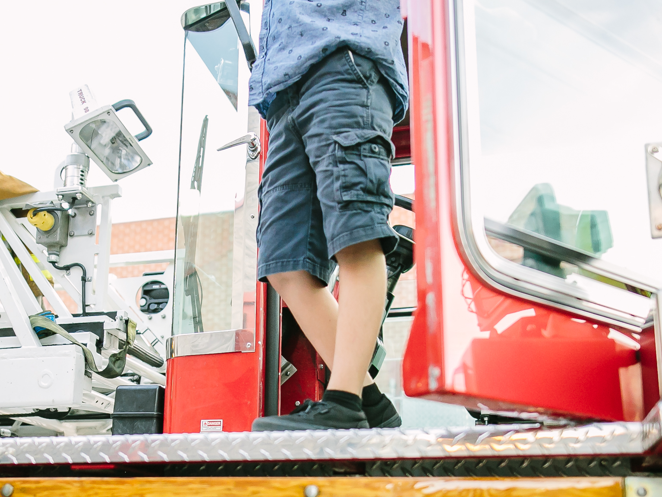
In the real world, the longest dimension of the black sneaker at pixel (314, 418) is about 0.22 metres.
